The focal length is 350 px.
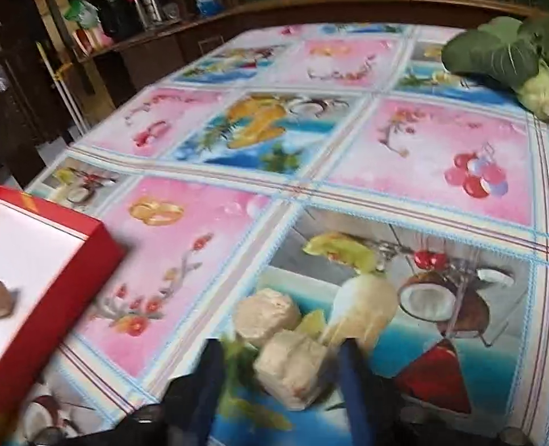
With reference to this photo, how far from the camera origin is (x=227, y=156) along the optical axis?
0.830 feet

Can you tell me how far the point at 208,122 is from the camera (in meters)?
0.31

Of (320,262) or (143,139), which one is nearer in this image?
(320,262)

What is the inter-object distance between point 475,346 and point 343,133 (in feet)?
0.57

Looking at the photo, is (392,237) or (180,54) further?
(180,54)

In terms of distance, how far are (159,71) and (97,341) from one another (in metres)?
1.51

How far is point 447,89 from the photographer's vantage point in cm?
27.3

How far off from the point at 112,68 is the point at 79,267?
2072 mm

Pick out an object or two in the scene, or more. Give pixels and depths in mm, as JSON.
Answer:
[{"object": "leafy green vegetable", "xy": [518, 54], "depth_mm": 210}, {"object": "fruit-print tablecloth", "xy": [452, 161], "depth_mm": 196}]

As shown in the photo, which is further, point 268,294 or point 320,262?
point 320,262

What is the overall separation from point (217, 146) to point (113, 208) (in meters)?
0.09

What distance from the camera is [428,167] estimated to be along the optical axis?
0.641 feet

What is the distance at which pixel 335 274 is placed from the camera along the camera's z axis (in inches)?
6.07

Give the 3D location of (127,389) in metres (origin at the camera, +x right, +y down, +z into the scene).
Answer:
(-0.066, 0.072, 0.133)

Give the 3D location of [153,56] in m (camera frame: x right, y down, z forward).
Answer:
(-0.528, -0.745, 1.350)

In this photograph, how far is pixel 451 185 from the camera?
0.592ft

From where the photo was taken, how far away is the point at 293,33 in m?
0.46

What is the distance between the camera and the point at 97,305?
0.17 m
